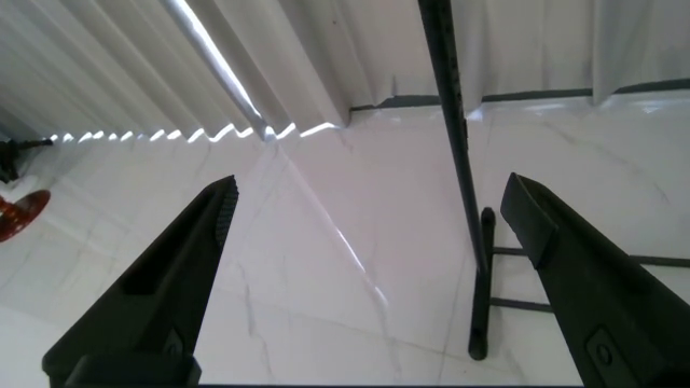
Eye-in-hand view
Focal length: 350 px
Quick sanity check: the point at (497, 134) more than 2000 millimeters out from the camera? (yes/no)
No.
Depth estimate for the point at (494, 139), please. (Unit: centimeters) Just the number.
117.4
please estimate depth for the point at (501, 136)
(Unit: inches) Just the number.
46.0
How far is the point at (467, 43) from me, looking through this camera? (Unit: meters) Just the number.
1.147
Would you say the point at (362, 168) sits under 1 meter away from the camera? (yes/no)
No.
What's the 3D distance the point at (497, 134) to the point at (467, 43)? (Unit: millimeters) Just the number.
318
